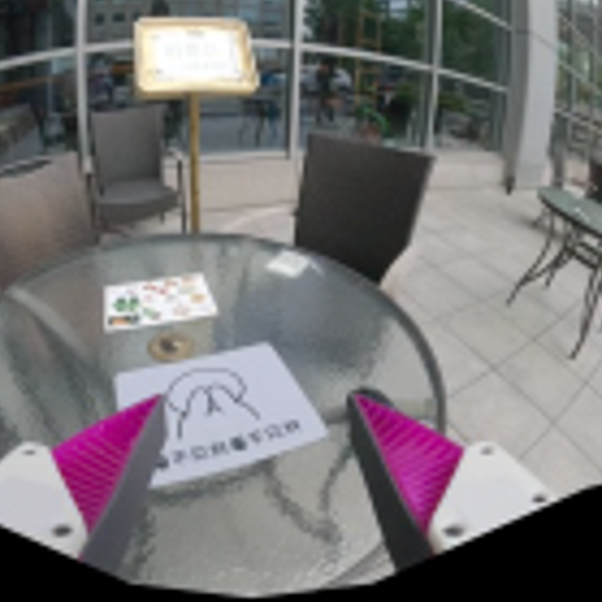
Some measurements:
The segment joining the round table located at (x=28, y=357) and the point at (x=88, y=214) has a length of 1.05 metres.
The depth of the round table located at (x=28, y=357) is 0.54 metres.
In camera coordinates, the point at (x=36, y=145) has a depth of 2.26 metres.
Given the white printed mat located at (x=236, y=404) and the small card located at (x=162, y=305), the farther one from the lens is the small card.
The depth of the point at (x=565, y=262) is 2.02 metres.
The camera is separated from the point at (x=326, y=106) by 3.22 metres.
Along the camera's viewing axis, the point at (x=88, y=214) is 1.38 metres out.
